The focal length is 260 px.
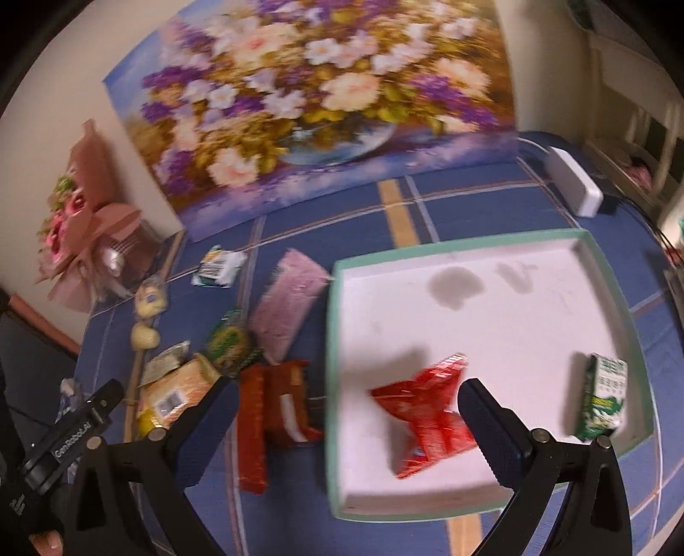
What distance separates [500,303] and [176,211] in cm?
50.7

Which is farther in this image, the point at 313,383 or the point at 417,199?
the point at 417,199

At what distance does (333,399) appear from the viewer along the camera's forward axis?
0.199 m

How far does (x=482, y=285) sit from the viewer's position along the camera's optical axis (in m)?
0.234

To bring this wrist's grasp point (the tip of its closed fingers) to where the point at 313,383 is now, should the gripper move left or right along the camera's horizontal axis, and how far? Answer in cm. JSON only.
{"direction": "left", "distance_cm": 3.2}

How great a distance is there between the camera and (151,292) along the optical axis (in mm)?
332

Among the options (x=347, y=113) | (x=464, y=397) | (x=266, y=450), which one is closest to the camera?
(x=464, y=397)

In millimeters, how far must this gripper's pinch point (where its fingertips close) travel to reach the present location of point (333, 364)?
85

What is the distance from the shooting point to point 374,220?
0.322m

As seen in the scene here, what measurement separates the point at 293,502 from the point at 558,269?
34.9 cm

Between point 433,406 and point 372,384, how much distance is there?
75mm

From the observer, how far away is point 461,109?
26.9 cm

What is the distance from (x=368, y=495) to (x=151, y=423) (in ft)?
0.799

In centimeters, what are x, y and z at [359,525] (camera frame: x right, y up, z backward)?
(1.1, -18.5, -15.7)

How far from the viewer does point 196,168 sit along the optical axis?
0.328 meters

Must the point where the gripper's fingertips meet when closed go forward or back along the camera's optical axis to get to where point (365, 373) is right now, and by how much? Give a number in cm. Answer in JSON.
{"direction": "forward", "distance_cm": 9.5}

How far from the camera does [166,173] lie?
1.068 ft

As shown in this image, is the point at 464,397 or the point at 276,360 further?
the point at 276,360

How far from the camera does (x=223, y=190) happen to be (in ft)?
1.195

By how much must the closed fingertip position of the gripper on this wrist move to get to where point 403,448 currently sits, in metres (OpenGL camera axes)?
(0.045, -0.081, -0.053)

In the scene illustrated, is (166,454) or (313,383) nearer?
(166,454)

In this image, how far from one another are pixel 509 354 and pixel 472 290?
0.237 feet

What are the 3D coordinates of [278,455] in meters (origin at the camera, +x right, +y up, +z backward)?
(-0.063, -0.143, -0.208)

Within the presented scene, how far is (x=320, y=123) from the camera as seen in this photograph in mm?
296

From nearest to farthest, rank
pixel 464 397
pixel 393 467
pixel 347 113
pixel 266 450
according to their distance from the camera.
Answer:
1. pixel 464 397
2. pixel 393 467
3. pixel 266 450
4. pixel 347 113

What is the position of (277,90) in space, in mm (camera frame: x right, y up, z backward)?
(-91, 277, -256)

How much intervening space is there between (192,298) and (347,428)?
0.303 metres
